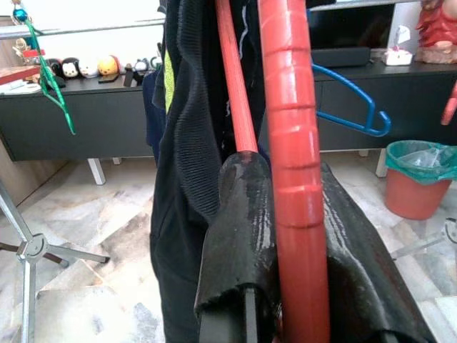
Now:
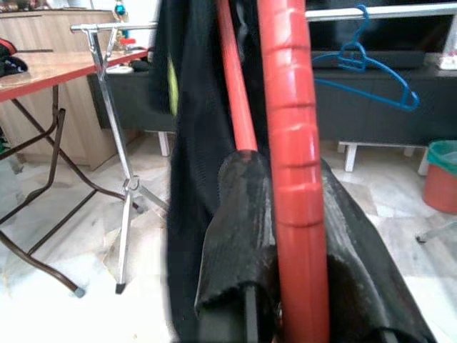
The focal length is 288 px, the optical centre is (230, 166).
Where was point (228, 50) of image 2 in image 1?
moved
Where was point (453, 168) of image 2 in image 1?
[414, 173]
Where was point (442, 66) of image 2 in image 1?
[388, 62]
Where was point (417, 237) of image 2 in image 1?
hidden
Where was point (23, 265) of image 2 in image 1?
out of view
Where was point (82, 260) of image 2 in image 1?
out of view
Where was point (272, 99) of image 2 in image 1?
on the gripper
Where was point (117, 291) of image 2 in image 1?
out of view
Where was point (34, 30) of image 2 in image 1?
out of view
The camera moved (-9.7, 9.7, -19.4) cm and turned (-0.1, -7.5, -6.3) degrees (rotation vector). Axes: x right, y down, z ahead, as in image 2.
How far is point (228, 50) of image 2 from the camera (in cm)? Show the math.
Match in image 1: it moved, so can't triangulate
Depth by eye ≈ 12.6 cm
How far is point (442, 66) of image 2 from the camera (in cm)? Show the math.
Match in image 1: (388, 62)
Lens distortion: small
Corrected for the turn = (388, 62) rotated by (0.1, 7.5, 6.3) degrees = (453, 74)
Shift in x = 453 − 442 = 11 px
Pixels from centre = 453 − 230 = 223 px
Depth = (focal length × move right − pixels from centre × move ahead) ÷ shift = (288 × (-9.7) − 223 × (-19.4)) ÷ 11 = (-2793.6 − (-4326.2)) ÷ 11 = 1532.6 ÷ 11 = 139.3 cm
